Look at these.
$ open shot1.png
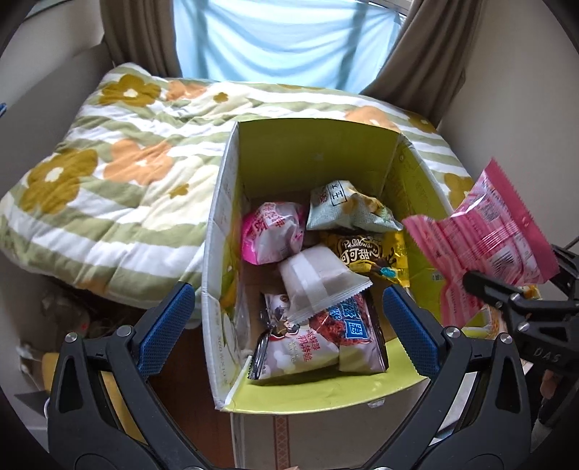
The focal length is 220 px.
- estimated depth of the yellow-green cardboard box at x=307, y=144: 12.2 inches.
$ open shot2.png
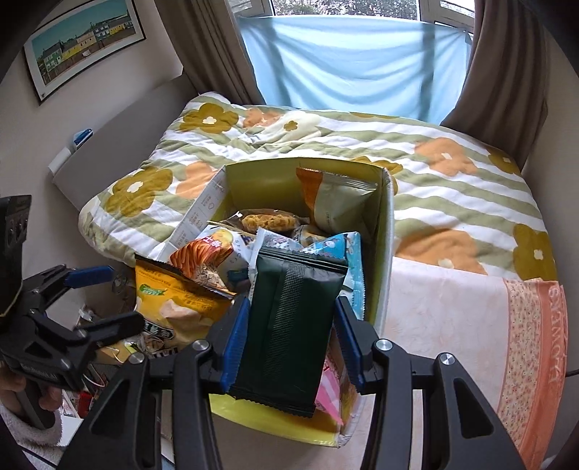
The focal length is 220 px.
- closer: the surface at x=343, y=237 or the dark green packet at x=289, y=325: The dark green packet at x=289, y=325.
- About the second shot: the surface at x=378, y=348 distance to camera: 2.8 inches.
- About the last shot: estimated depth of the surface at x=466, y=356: 8.2 inches.
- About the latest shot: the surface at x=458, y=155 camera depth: 26.3 inches.
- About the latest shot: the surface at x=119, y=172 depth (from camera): 31.9 inches.
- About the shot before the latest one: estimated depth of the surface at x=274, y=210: 11.0 inches.
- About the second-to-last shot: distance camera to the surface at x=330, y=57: 41.0 inches.
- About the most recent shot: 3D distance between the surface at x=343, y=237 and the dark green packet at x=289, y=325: 5.2 inches.
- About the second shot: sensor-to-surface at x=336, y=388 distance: 5.7 inches.
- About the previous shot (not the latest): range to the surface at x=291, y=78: 44.7 inches.
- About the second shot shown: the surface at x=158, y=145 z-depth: 34.0 inches.
